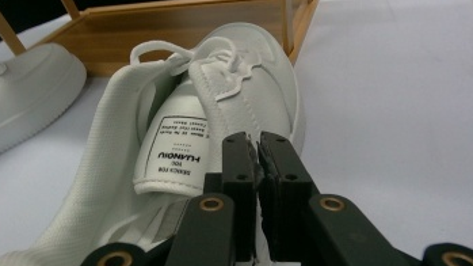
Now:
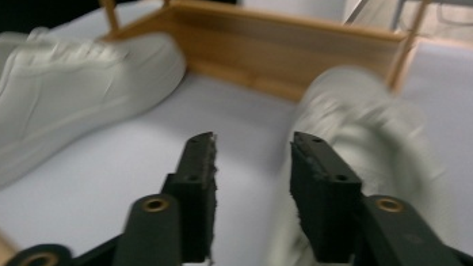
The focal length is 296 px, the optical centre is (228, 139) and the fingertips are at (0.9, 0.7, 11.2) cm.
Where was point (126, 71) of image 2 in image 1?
[9, 86]
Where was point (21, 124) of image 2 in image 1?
out of view
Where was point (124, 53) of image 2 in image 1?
[2, 68]
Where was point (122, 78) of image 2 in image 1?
[5, 94]
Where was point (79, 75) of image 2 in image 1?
out of view
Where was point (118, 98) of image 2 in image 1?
[9, 117]
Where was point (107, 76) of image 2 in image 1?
out of view
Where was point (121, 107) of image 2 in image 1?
[15, 126]
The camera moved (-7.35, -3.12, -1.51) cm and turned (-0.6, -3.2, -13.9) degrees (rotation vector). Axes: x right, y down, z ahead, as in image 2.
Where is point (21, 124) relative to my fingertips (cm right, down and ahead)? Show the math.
Match in image 1: out of view, so can't triangulate
Estimated depth: about 26.6 cm
Right of the camera: about -18.9 cm
Down from the camera: about -1.4 cm
From the fingertips = (right, down, depth) - fingertips = (-18.9, -1.4, 26.6) - (0.9, 0.7, 11.2) = (-19.8, -2.1, 15.4) cm
Between the fingers? no
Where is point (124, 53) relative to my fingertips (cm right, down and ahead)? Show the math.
Match in image 1: (2, 68)
Lens distortion: small
With the camera's turn undone = (2, 68) rotated by (0.6, 3.2, 13.9) degrees = (49, 19)
Disparity in x = 49 - 124 = -75 px
Pixels from centre = 49 - 228 = -179 px
Depth = (focal length * move right - pixels from centre * move ahead) / disparity = (296 * (-7.35) - (-179) * (-1.51)) / (-75) = (-2175.6 - 270.29) / (-75) = -2445.89 / (-75) = 32.6 cm
Right of the camera = (x - centre x) * depth / focal length = (124 - 228) * 32.6 / 296 = -11.5 cm
Down from the camera = (y - centre y) * depth / focal length = (53 - 139) * 32.6 / 296 = -9.5 cm
From the fingertips = (right, down, depth) - fingertips = (-11.5, -9.5, 32.6) - (0.9, 0.7, 11.2) = (-12.4, -10.2, 21.4) cm
Between the fingers? no
